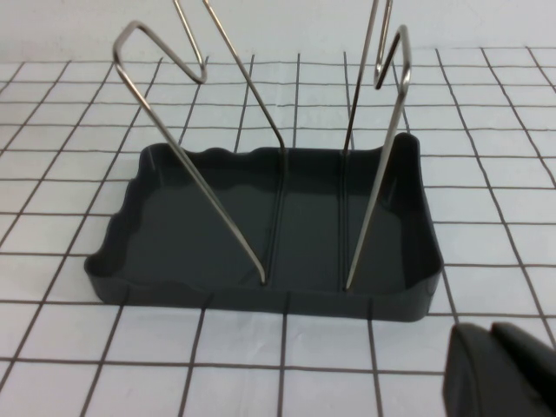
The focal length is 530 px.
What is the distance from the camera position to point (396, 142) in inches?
15.99

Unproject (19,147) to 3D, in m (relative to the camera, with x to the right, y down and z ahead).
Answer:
(-0.214, -0.060, 0.443)

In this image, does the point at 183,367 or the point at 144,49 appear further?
the point at 144,49

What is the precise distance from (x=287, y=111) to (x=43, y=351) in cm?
29.1

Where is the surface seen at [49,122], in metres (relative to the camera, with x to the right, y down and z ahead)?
(-0.202, -0.087, 0.473)

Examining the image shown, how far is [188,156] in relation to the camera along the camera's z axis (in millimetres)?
420

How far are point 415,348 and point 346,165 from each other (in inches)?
6.11

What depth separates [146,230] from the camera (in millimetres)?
370

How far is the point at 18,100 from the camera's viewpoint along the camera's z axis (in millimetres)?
499

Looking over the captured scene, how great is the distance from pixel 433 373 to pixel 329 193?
15.6 cm

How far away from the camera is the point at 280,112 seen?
0.483 m

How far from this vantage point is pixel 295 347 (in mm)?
301

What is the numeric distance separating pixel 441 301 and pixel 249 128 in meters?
0.231

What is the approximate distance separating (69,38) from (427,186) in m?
0.394

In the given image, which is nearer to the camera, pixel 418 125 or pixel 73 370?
pixel 73 370

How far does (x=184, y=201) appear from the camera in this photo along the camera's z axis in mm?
394

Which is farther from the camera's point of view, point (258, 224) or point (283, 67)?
point (283, 67)

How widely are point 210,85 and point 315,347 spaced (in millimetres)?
315

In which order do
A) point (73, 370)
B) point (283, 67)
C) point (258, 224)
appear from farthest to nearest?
point (283, 67), point (258, 224), point (73, 370)

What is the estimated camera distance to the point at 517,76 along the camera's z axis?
530mm

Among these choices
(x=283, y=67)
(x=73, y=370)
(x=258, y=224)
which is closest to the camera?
(x=73, y=370)

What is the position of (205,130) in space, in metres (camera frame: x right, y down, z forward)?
(-0.063, -0.079, 0.465)

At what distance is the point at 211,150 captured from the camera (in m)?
0.414
